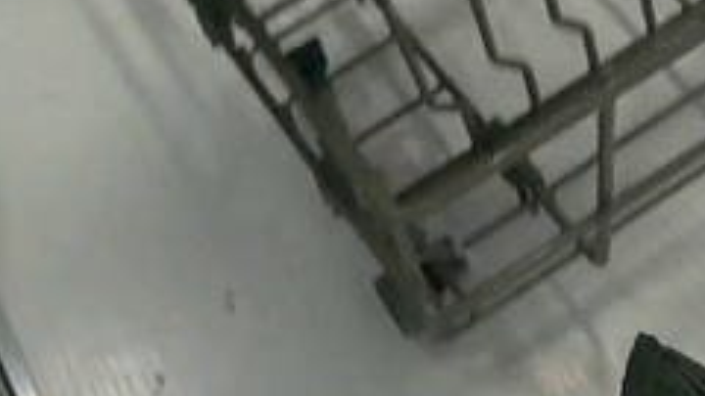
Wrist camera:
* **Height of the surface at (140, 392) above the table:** 0.0 centimeters.
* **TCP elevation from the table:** 26.6 centimeters.
